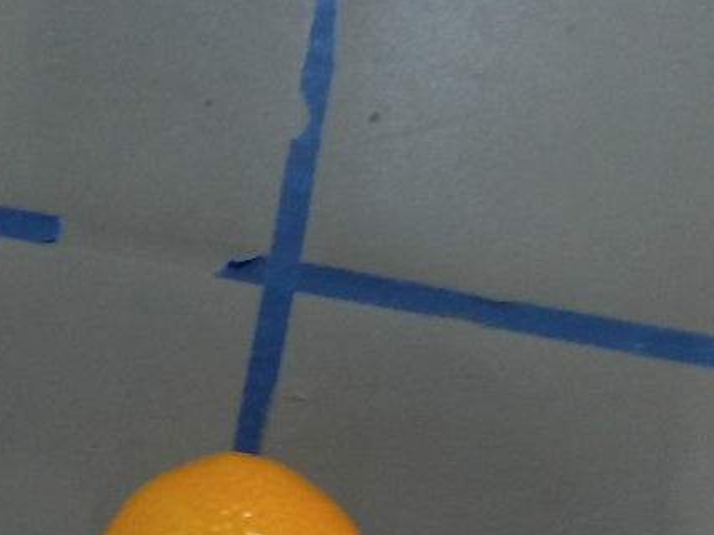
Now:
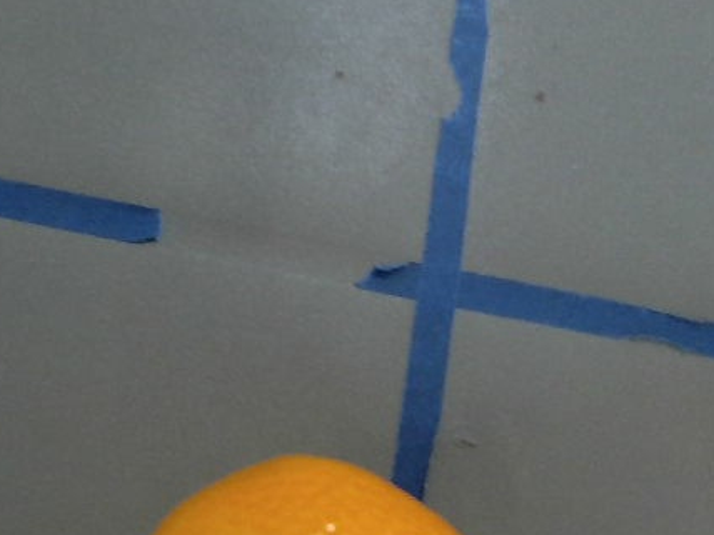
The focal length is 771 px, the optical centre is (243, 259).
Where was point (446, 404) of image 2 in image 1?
[283, 368]
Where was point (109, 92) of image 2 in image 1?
[22, 123]
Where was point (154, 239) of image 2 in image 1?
[55, 240]
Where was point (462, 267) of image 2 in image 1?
[302, 259]
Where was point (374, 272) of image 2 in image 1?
[230, 264]
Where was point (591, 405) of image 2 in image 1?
[402, 369]
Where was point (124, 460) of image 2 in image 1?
[29, 412]
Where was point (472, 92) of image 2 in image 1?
[318, 114]
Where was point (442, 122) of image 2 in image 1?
[292, 140]
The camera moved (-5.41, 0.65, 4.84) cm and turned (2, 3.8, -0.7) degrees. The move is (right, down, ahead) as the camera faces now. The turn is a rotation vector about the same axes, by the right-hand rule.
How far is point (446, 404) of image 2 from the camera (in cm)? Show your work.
Same point in image 1: (283, 368)
Lens distortion: small
With the camera's turn undone = (283, 368) rotated by (-2, -3.8, 0.7) degrees = (230, 396)
Parallax in x = 230 − 446 = -216 px
Pixels from centre = 230 − 243 = -13 px
Depth = (focal length × move right − pixels from centre × move ahead) ÷ parallax = (771 × (-5.41) − (-13) × 4.84) ÷ (-216) = (-4171.11 − (-62.92)) ÷ (-216) = -4108.19 ÷ (-216) = 19.0 cm
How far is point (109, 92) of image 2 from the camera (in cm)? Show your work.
Same point in image 1: (22, 123)
Lens distortion: small
With the camera's turn undone = (22, 123) rotated by (-2, -3.8, 0.7) degrees = (-32, 145)
Parallax in x = -32 − 109 = -141 px
Pixels from centre = -32 − 243 = -275 px
Depth = (focal length × move right − pixels from centre × move ahead) ÷ parallax = (771 × (-5.41) − (-275) × 4.84) ÷ (-141) = (-4171.11 − (-1331)) ÷ (-141) = -2840.11 ÷ (-141) = 20.1 cm
